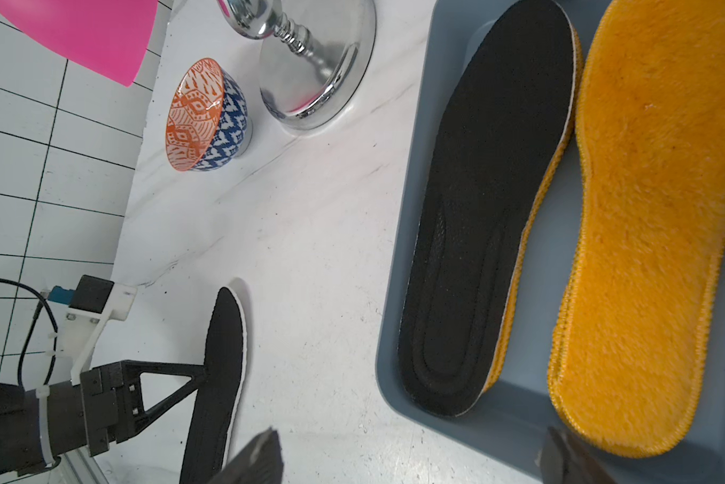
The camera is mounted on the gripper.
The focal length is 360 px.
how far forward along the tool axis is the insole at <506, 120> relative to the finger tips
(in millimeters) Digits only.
168

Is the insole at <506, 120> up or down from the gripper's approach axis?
up

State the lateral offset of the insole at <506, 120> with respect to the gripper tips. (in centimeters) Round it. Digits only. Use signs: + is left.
-6

